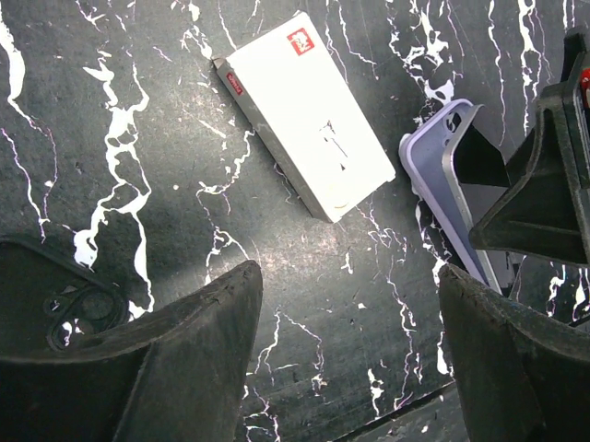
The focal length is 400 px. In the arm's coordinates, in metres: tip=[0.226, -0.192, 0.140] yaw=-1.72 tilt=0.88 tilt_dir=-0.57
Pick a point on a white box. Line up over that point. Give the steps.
White box: pixel (279, 74)
Where the gripper would land: (266, 236)
Gap right in the picture: about -0.001 m
Gap up in the picture: about 0.094 m
Picture right, in the arm's axes = (cos(yaw), sin(yaw)) = (cos(-1.72), sin(-1.72)) = (-0.149, -0.989)
Picture up, in the arm's axes = (-sin(yaw), cos(yaw)) = (0.989, -0.149)
Move = gap right * picture right + gap up * picture up = -0.001 * (-0.149, -0.989) + 0.094 * (0.989, -0.149) = (0.093, -0.013) m
New position = tip + move = (0.226, -0.192) + (0.093, -0.013) = (0.319, -0.205) m
Distance to move = sqrt(0.093^2 + (-0.013)^2) = 0.094 m
Already lined up (within 0.02 m)? 0.094 >= 0.02, so no
